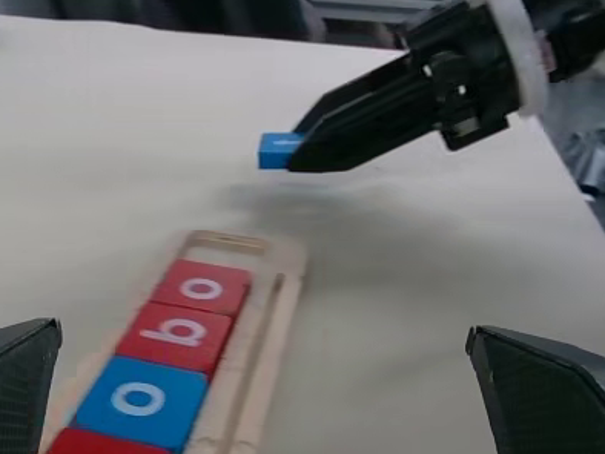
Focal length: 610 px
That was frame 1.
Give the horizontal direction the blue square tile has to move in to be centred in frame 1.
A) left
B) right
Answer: B
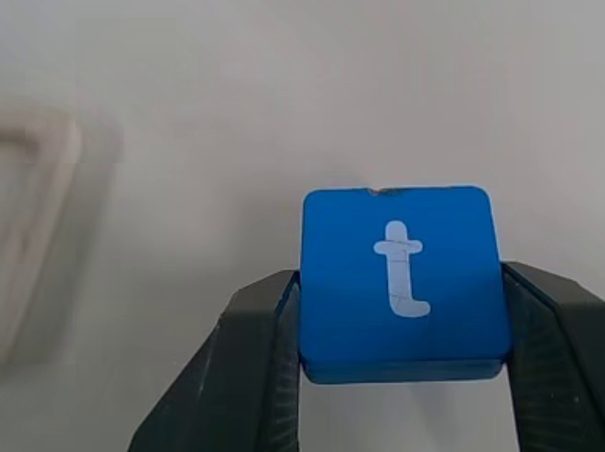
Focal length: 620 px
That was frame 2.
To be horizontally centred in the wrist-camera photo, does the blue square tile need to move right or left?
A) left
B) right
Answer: A
